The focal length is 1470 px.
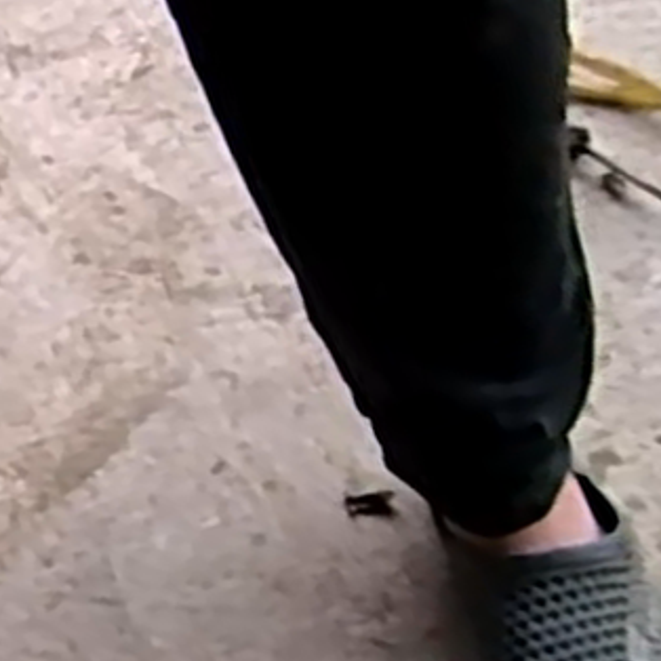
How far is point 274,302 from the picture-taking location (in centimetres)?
96.3

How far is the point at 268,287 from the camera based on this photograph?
3.190 feet

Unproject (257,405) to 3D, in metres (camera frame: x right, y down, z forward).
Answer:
(-0.045, 0.046, 0.900)

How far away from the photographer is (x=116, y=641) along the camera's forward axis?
792 millimetres

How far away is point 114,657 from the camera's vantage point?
78.3cm

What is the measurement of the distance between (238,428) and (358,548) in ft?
0.37

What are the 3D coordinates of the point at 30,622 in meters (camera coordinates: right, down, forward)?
(-0.165, 0.160, 0.810)

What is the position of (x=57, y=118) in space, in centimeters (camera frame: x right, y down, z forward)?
(-20.5, -15.9, 110.2)

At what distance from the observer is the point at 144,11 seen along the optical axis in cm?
121.1

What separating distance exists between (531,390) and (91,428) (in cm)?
32.2

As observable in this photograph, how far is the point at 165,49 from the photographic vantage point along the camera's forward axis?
1175 millimetres

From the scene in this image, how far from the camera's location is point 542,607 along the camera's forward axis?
718mm

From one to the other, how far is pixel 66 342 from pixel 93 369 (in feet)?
0.10

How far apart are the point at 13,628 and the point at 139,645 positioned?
0.249ft

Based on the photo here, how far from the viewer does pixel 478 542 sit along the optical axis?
0.74 meters

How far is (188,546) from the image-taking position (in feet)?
2.76

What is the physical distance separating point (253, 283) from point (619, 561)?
344 millimetres
